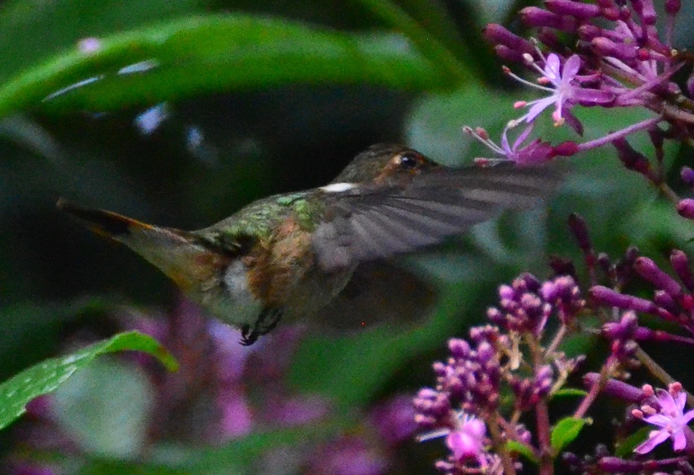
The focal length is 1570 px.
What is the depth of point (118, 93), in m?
0.33
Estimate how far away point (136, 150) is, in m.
0.36
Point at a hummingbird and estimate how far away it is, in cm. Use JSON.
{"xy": [320, 234], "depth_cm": 26.3}
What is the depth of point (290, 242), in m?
0.27
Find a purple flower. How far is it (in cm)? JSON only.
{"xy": [559, 89], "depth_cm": 22.1}
